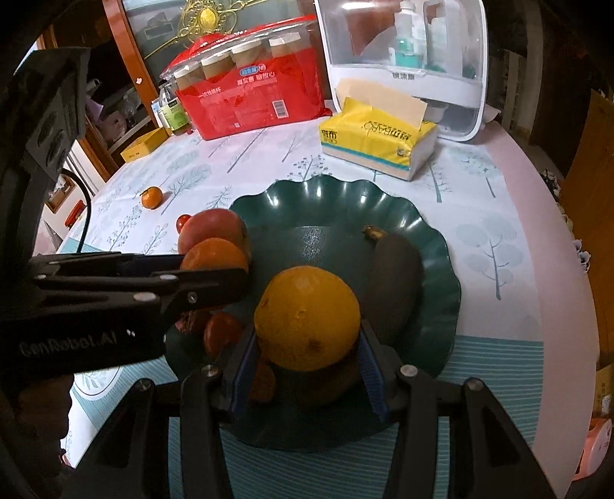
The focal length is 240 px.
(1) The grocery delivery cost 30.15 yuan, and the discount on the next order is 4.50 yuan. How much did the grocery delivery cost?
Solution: The grocery delivery cost 30.15 yuan.
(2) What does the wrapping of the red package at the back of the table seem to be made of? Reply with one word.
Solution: Plastic
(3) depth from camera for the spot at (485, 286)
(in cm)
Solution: About 16.0 centimetres
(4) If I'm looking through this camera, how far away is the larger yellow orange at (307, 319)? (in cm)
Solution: About 9.4 centimetres
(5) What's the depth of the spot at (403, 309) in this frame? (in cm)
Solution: About 13.6 centimetres
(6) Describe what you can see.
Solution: A black gripper is over a dark green scalloped bowl of fruit on a table with a patterned cloth, with a red package, a yellow pack and a clear-fronted container behind it.
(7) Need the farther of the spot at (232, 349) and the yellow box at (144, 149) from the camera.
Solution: The yellow box at (144, 149)
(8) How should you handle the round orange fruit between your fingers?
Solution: Grip it gently but securely so it doesn't get bruised or slip.
